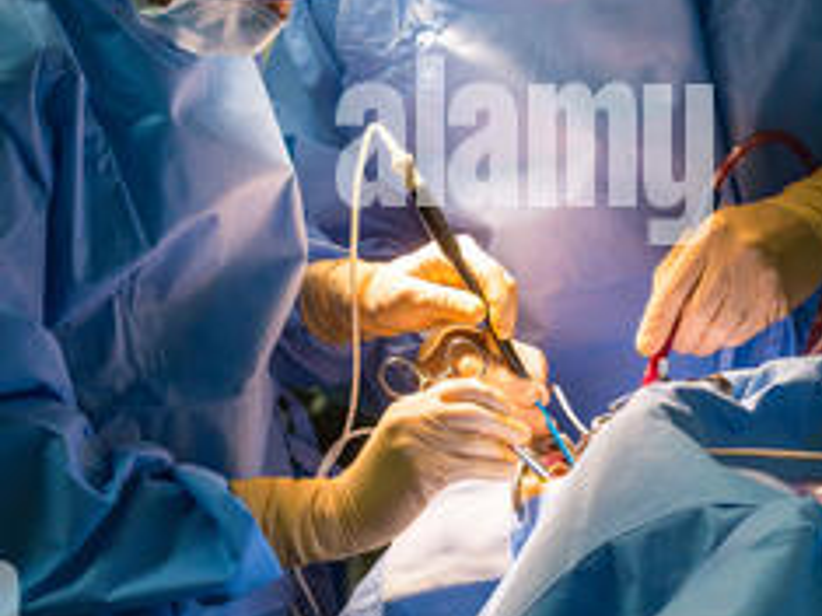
Depth ordering question: the spot at pixel [166, 544] in front of the spot at pixel [617, 250] relative to the camera? Write 1 for yes and 0 for no. Answer: 1
I'd like the distance from the camera to the yellow latex glove near [397, 470]. Answer: about 1.75 m
How far off is the surgical suction tube near [715, 187] from whoever took this picture? Answer: about 1.92 m
From this vantage point, how far off is the spot at pixel [257, 169]? Answer: about 1.76 m
what is distance of the spot at pixel [743, 418] to the camera Answer: about 1.70 m
